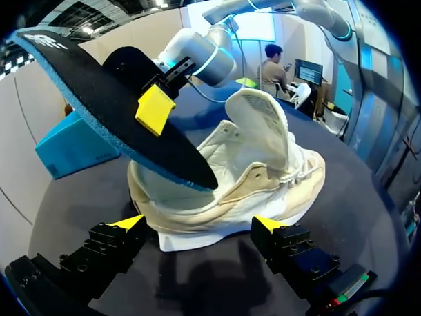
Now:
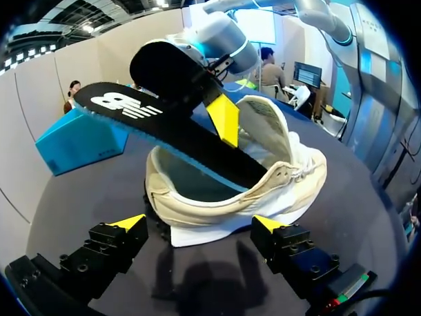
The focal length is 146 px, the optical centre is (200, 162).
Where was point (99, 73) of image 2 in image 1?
hidden
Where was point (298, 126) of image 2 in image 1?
[297, 125]
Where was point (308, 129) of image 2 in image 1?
[307, 128]
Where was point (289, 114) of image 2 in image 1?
[289, 113]
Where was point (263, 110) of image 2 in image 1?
moved
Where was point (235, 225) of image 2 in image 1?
[224, 230]
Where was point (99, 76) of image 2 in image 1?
hidden
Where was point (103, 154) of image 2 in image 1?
[101, 157]
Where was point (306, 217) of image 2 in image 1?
[302, 223]
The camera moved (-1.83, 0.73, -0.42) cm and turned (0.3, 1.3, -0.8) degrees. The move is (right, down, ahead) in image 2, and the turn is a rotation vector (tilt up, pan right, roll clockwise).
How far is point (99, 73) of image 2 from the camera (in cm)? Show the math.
Same point in image 1: hidden, so can't triangulate
Depth by eye ≈ 170.9 cm
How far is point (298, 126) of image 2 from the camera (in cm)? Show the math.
Same point in image 1: (297, 125)
Lens distortion: too large to triangulate
Depth by eye ≈ 38.1 cm
